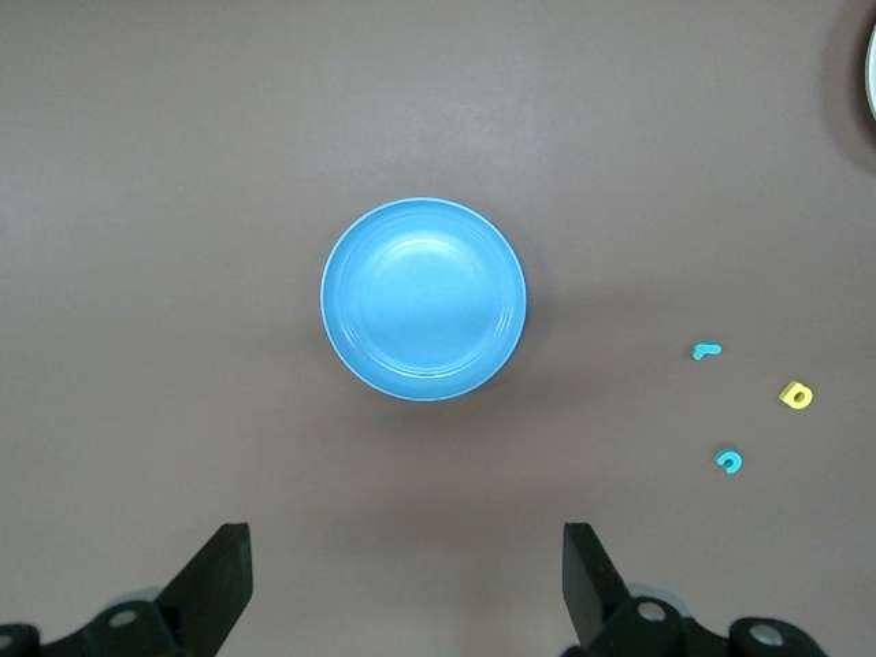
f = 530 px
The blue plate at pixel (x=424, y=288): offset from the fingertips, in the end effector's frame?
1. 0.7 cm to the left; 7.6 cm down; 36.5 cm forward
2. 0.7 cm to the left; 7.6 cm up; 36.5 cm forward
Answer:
2
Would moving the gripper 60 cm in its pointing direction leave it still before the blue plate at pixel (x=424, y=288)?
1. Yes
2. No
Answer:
2
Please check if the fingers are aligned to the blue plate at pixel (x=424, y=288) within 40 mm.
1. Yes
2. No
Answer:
2
